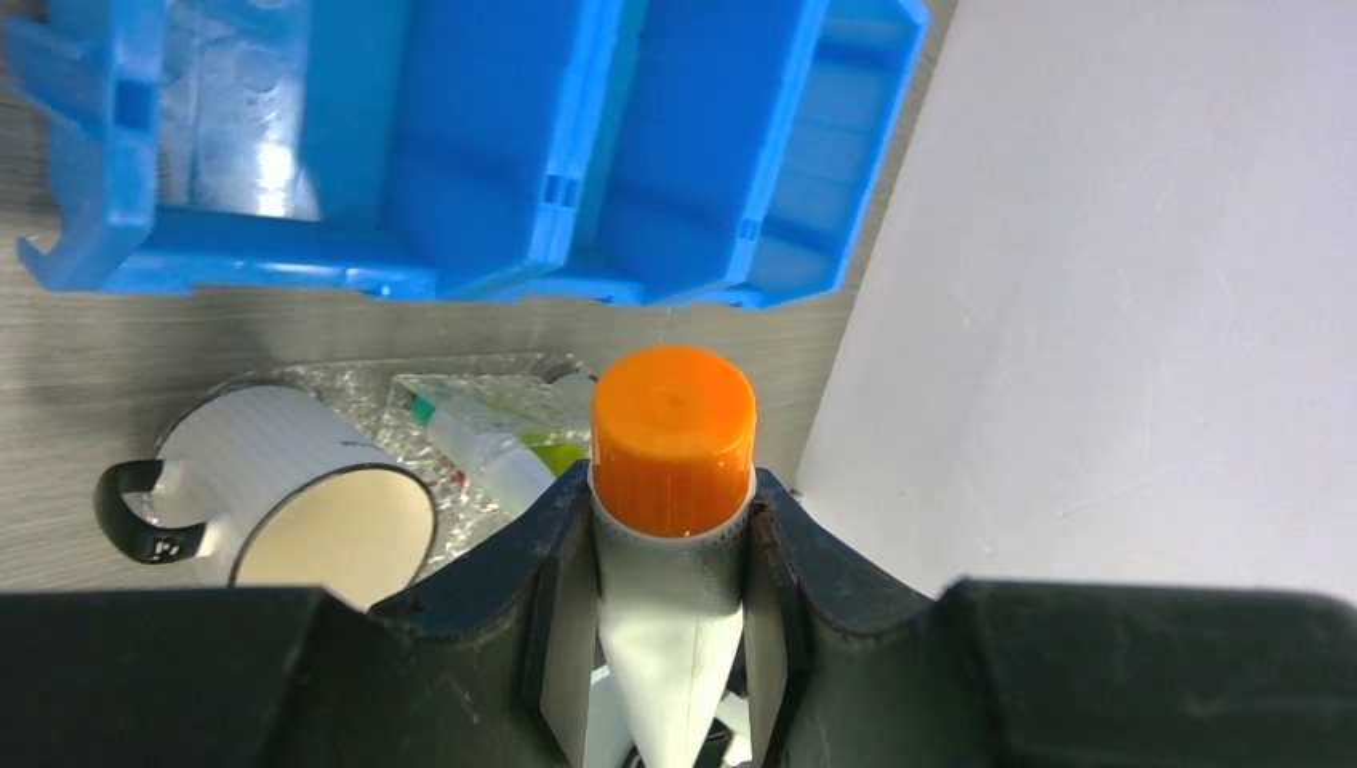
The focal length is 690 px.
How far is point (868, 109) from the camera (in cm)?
49.8
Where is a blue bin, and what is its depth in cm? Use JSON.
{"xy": [308, 143], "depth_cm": 30.5}
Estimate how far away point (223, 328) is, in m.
0.310
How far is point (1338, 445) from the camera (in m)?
0.628
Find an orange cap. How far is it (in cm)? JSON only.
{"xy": [671, 392], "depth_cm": 11.1}
